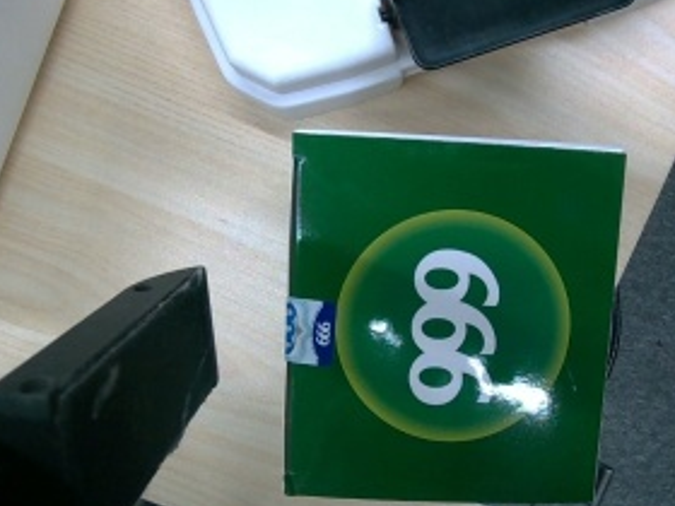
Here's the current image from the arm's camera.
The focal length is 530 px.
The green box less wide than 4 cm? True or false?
false
